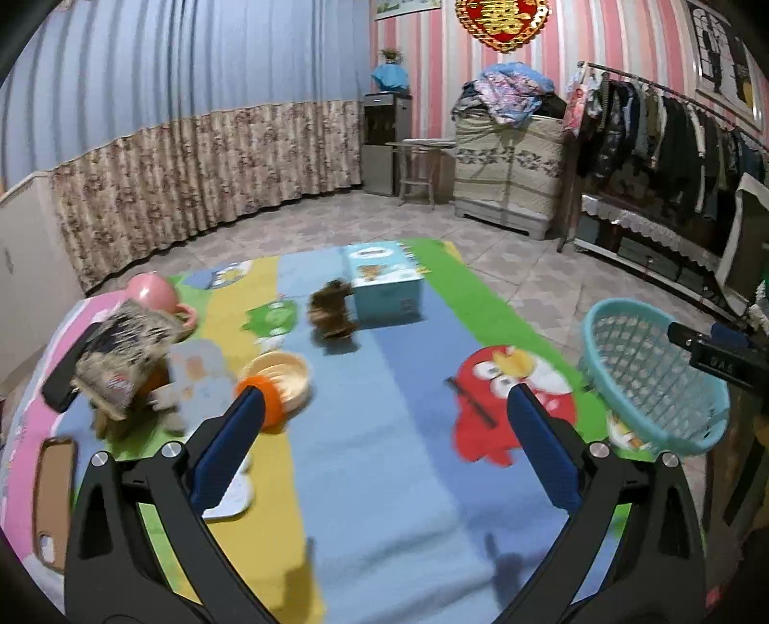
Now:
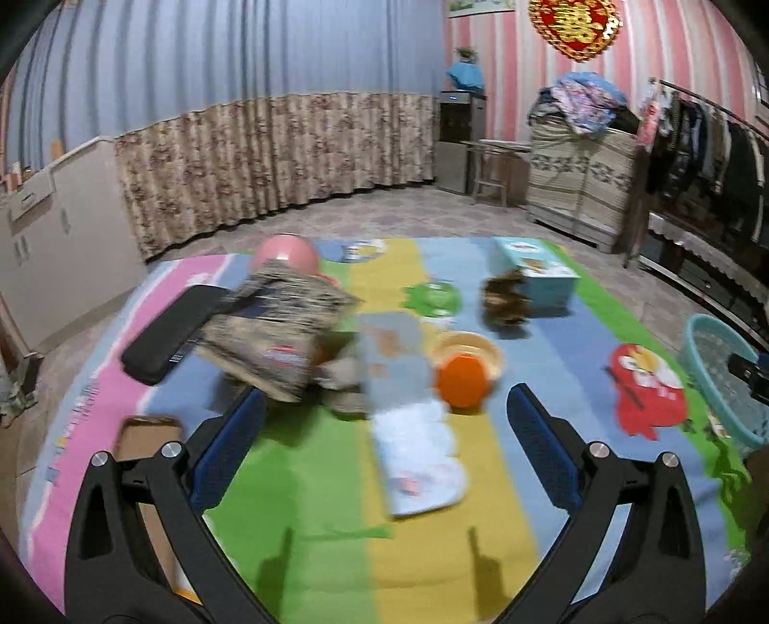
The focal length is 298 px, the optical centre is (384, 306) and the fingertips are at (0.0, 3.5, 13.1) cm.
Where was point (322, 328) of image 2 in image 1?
[148, 358]
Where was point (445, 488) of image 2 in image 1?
[230, 502]
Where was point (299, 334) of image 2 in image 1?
[131, 365]
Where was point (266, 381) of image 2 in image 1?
[108, 405]
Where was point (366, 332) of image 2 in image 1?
[177, 359]
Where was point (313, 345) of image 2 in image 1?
[139, 373]
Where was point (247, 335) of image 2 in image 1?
[100, 368]
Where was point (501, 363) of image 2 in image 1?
[309, 381]
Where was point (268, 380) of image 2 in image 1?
[109, 404]
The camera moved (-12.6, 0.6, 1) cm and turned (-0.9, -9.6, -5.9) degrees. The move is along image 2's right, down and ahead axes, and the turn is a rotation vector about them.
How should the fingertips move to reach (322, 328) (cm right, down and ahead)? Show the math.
Same point in image 1: (148, 358)
Lens distortion: too large to triangulate
Depth ≈ 21.6 cm
Right of the camera = (x − centre x) × depth ÷ focal length = (322 − 384) × 21.6 ÷ 298 = -4.5 cm
Down from the camera = (y − centre y) × depth ÷ focal length = (328 − 306) × 21.6 ÷ 298 = 1.6 cm
Offset = (right, down, depth) − fingertips = (-4.5, 1.6, 21.6) − (0.0, 3.5, 13.1) = (-4.5, -1.9, 8.5) cm
Would the fingertips close on that exact spot? no
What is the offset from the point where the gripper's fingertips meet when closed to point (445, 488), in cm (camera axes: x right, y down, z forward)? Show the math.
Same point in image 1: (230, 502)
Lens distortion: too large to triangulate
Depth ≈ 15.5 cm
Right of the camera ≈ 3.8 cm
Down from the camera ≈ 11.3 cm
Offset = (right, down, depth) − fingertips = (3.8, 11.3, 15.5) − (0.0, 3.5, 13.1) = (3.8, 7.8, 2.4) cm
Would the fingertips close on that exact spot? no
